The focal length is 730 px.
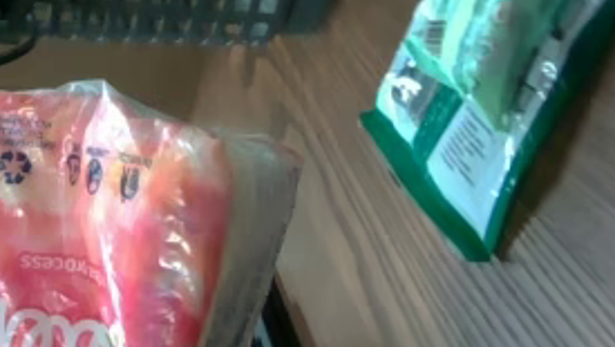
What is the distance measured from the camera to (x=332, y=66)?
0.598 meters

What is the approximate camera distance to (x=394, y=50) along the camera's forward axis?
50.8 cm

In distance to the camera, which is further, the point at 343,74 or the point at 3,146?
the point at 343,74

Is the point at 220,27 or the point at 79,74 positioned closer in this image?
the point at 220,27

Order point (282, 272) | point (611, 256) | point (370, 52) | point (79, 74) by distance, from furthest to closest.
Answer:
point (79, 74), point (282, 272), point (370, 52), point (611, 256)

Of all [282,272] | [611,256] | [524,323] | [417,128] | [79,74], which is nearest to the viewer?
[611,256]

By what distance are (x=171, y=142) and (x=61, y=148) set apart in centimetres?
1.8

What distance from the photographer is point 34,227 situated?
0.322 ft

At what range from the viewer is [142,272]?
0.285ft

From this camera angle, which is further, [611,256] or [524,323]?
[524,323]

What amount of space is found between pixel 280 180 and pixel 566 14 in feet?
0.870

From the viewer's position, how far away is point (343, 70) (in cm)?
57.9

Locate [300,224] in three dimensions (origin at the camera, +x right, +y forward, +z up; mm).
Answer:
(-9, 624, -43)

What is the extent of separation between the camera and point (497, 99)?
35.9cm

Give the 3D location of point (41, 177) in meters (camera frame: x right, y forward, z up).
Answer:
(-0.038, 0.099, -0.001)

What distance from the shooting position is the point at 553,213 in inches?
14.19

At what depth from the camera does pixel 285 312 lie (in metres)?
0.630

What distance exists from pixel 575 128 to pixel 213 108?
62.0 centimetres

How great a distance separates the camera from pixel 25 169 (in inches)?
3.95

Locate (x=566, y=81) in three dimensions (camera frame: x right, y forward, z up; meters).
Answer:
(0.110, 0.345, 0.041)

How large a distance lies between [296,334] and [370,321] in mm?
124

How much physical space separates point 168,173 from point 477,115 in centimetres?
32.2

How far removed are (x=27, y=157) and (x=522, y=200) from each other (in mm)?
313
